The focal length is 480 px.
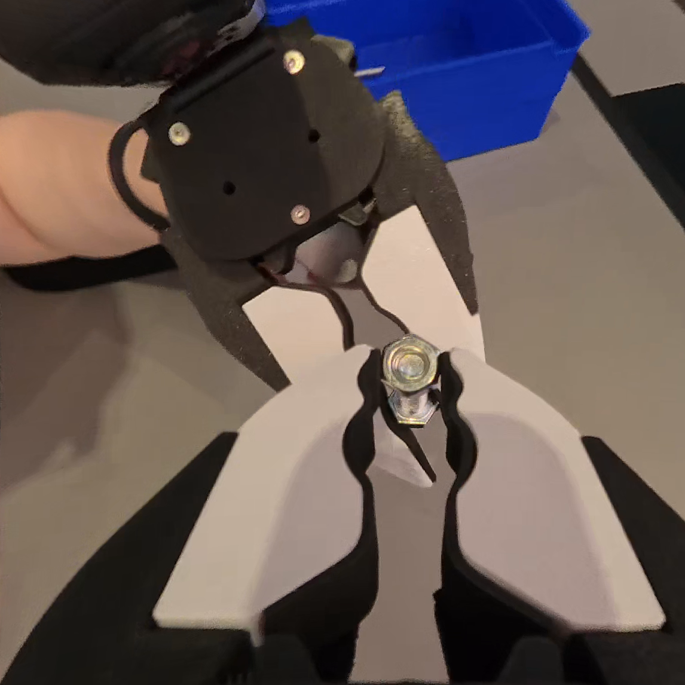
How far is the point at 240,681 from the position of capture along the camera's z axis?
0.060 meters

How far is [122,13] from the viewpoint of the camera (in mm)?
85

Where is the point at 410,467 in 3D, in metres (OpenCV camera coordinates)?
(0.026, 0.046, 0.169)

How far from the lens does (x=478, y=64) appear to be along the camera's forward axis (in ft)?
1.249

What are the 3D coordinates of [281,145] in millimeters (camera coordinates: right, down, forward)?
(-16, -58, 157)

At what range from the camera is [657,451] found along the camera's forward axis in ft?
1.031

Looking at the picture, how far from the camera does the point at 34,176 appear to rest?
345 millimetres

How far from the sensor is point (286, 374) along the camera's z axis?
168 mm

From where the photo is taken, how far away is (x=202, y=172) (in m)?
0.161

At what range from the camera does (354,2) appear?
52.0 centimetres

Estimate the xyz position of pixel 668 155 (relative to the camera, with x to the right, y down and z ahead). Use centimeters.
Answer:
(32.6, -18.4, 45.5)

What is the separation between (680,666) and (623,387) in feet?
1.124

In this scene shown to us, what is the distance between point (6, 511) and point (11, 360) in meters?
0.116

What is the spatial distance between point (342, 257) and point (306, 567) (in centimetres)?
13.6

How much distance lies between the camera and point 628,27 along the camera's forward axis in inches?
21.93
